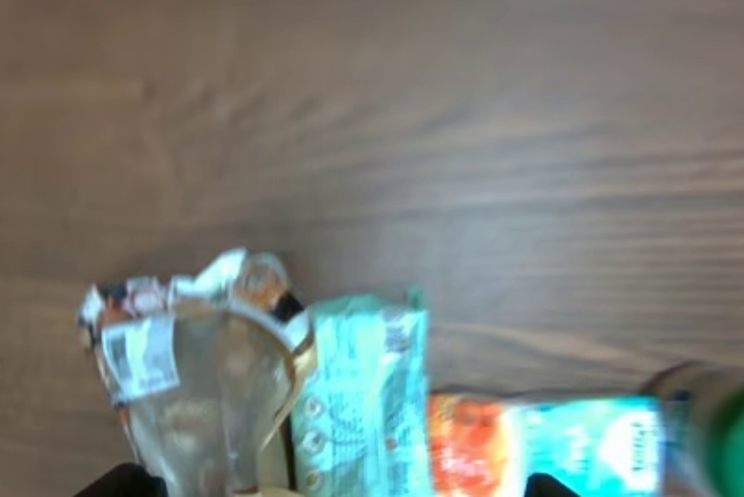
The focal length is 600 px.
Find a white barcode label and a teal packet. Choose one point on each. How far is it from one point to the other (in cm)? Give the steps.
White barcode label: pixel (139, 342), depth ~ 30.8 cm
Teal packet: pixel (357, 422), depth ~ 31.8 cm
Gap in the image plane ~ 12.0 cm
Depth gap = 31.8 - 30.8 = 1.0 cm
Total distance = sqrt(gap in the image plane**2 + depth gap**2) = sqrt(12.0**2 + 1.0**2) = 12.0 cm
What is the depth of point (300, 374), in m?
0.297
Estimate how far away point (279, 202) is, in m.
0.342
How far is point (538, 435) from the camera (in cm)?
31.0
